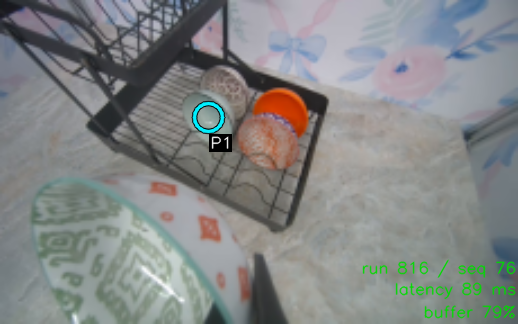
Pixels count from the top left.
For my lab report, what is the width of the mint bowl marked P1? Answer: Approximately 11 centimeters.
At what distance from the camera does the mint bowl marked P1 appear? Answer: Approximately 39 centimeters.
